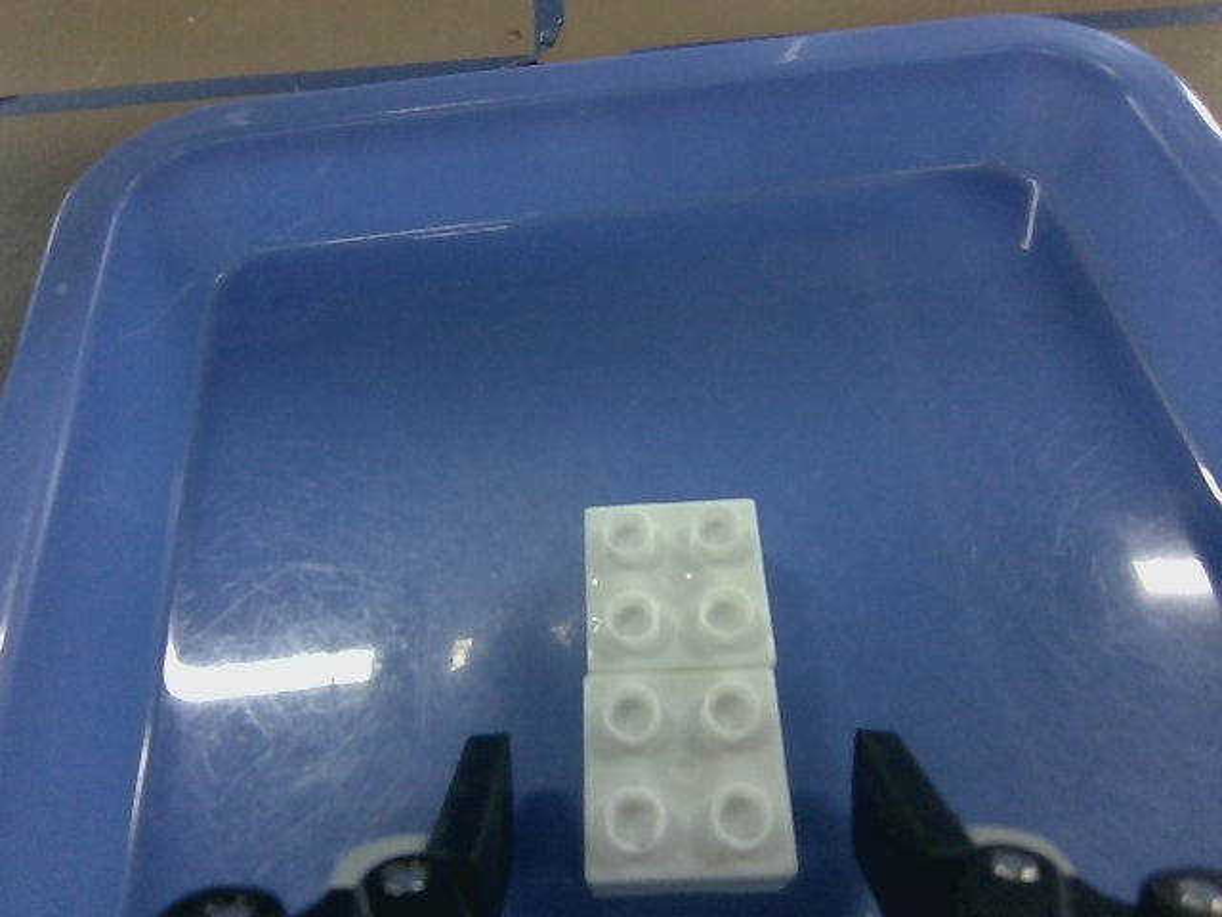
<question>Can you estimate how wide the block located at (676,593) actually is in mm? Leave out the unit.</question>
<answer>31</answer>
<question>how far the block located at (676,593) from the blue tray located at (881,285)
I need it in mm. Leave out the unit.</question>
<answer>106</answer>
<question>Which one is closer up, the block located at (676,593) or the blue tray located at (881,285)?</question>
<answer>block</answer>
